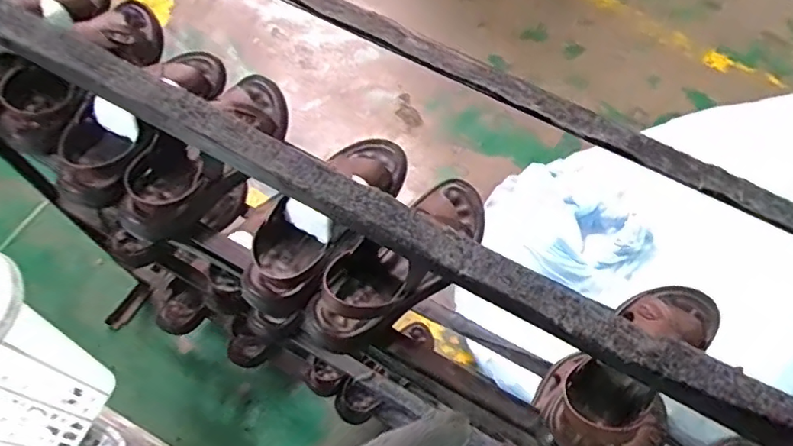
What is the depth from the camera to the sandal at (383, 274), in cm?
69.5
